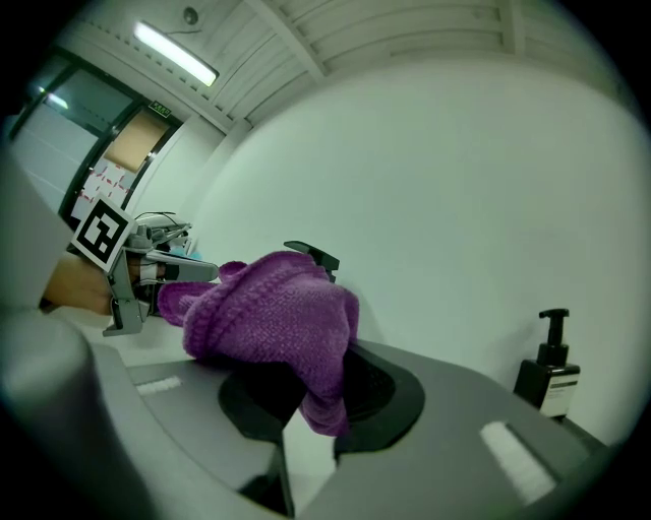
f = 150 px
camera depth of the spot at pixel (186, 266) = 6.0 inches
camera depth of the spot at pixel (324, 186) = 15.7 inches
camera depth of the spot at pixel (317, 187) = 16.2 inches
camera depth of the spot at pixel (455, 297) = 7.0 inches
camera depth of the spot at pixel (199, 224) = 42.9 inches
